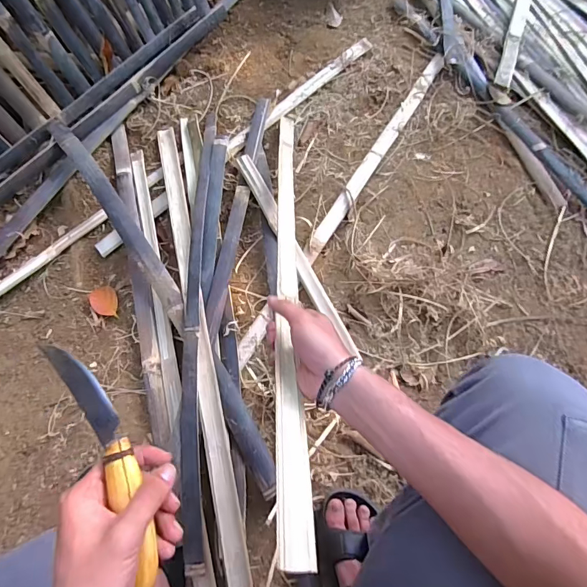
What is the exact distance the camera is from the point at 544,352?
0.806 metres

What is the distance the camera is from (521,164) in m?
0.952

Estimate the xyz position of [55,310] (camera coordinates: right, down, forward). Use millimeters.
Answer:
(-506, 35, 806)

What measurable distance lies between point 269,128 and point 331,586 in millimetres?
888

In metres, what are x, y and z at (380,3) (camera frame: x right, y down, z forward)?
(0.250, -0.841, 1.098)

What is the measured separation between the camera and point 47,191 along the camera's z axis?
2.815 feet

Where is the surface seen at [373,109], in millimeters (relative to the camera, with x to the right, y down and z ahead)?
(197, -466, 984)

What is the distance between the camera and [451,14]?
1068 mm

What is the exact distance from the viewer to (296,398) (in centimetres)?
42.2

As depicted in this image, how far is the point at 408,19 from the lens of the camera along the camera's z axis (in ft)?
3.529

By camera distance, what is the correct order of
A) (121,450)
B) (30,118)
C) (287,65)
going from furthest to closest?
(287,65)
(30,118)
(121,450)

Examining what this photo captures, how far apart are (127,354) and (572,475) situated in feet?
2.204

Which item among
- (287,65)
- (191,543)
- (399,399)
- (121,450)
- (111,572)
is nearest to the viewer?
(111,572)

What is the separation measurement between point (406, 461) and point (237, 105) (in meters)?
0.883

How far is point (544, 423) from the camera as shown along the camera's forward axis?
1.294ft

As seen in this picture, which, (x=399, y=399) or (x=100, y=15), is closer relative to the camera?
(x=399, y=399)

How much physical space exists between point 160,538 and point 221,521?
0.311 meters

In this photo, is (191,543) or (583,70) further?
(583,70)

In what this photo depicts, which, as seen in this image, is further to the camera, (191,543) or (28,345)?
(28,345)

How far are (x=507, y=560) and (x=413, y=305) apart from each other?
1.606ft

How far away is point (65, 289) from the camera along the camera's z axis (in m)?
0.818

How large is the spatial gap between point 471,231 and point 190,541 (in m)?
0.760

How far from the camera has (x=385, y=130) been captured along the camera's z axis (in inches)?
36.49
